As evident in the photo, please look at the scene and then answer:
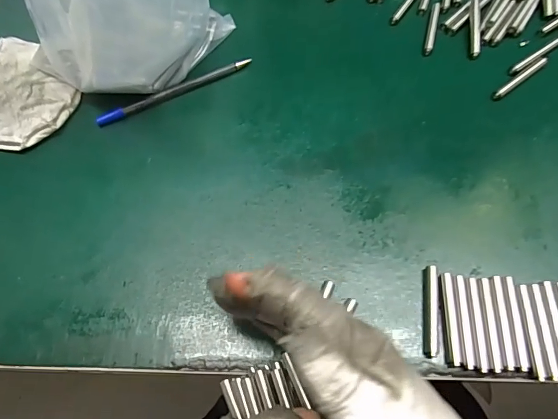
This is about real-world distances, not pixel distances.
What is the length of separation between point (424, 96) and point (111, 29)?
0.259 m

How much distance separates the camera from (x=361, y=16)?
0.397 metres

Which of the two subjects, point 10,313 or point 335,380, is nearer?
point 335,380

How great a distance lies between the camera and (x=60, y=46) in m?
0.308

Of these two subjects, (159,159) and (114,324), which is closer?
(114,324)

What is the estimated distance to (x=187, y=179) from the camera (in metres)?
0.324

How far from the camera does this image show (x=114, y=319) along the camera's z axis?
0.903 ft

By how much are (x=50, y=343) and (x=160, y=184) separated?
0.136 m

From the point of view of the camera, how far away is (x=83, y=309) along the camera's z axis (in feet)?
0.913

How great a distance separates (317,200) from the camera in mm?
314

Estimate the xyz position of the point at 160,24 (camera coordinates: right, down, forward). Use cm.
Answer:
(-9.5, -14.8, 32.8)

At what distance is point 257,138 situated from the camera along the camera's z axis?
0.338 m

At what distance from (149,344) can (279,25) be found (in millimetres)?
306

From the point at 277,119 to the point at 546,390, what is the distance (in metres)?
1.258

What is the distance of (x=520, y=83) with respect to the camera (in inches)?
14.02

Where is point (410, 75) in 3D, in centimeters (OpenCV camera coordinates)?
(11.3, -11.6, 36.8)

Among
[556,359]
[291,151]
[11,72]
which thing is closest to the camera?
[556,359]

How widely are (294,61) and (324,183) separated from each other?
127 millimetres

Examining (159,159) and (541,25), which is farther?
(541,25)

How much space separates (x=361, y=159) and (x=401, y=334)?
13.3cm

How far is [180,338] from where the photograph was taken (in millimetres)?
272

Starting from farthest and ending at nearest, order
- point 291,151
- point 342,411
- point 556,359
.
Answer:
point 291,151
point 556,359
point 342,411

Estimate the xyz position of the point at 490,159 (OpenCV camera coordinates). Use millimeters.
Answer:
(161, -38, 327)
